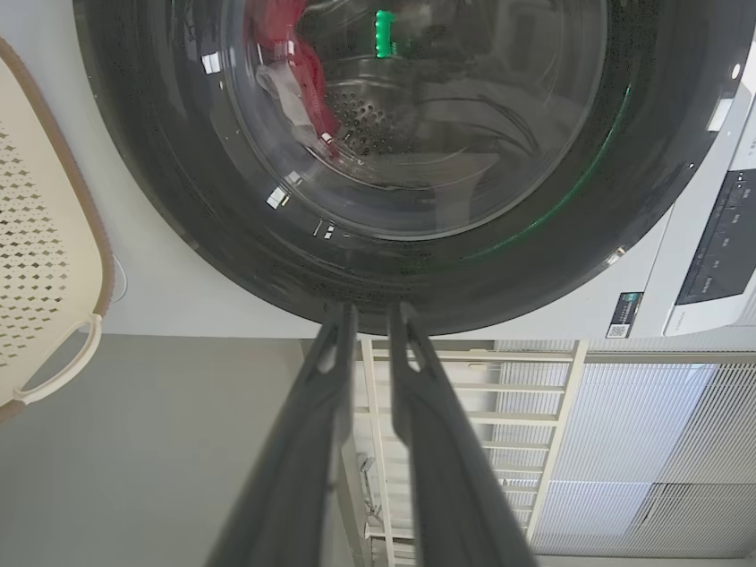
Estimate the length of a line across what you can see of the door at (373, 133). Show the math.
Actual size: about 50.1 cm
Edges: (110, 133), (715, 133)
Apparent size = 715 - 110 = 605 px
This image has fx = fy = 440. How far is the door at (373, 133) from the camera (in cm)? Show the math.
Depth = focal length * actual size / apparent size = 440 * 50.1 / 605 = 36.4 cm
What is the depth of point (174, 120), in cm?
38.7
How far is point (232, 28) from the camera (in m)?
0.39
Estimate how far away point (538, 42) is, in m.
0.38
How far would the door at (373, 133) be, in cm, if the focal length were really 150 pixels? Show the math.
Depth = focal length * actual size / apparent size = 150 * 50.1 / 605 = 12.4 cm
